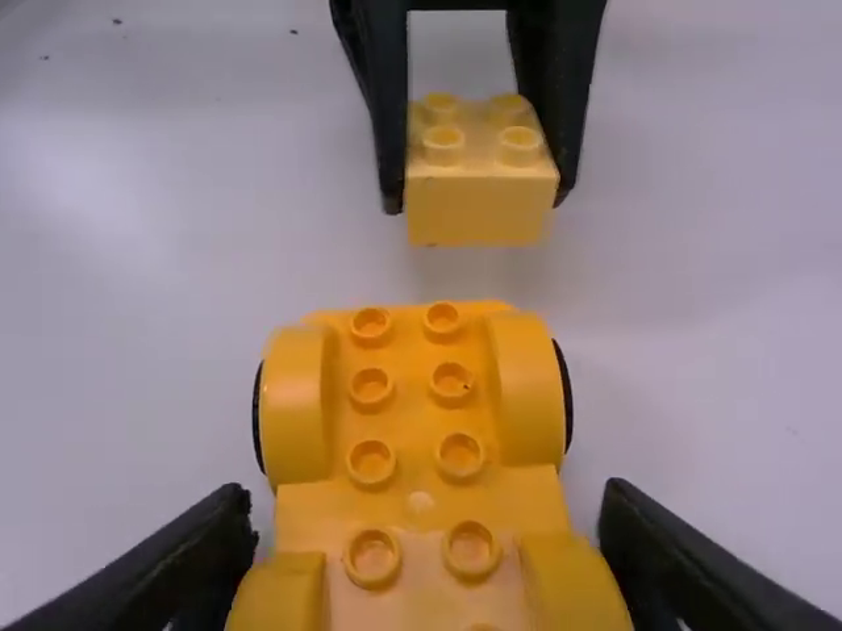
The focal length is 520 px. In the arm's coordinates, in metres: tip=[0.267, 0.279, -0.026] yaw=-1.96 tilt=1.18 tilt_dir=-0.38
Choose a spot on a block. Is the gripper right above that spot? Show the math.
Block: at (480, 197)
Spot straight below the gripper: (426, 510)
Error right in the picture: about 0.013 m
Error up in the picture: about 0.056 m
Picture right, in the arm's axes = (cos(yaw), sin(yaw)) = (cos(-1.96), sin(-1.96)) = (-0.379, -0.925)
Picture up, in the arm's axes = (-sin(yaw), cos(yaw)) = (0.925, -0.379)
Move = error right * picture right + error up * picture up = 0.013 * (-0.379, -0.925) + 0.056 * (0.925, -0.379) = (0.047, -0.033) m
Target = tip + move = (0.267, 0.279) + (0.047, -0.033) = (0.314, 0.246) m
Length of the move = sqrt(0.047^2 + (-0.033)^2) = 0.057 m
Lined up (within 0.02 m)? 0.057 >= 0.02, so no
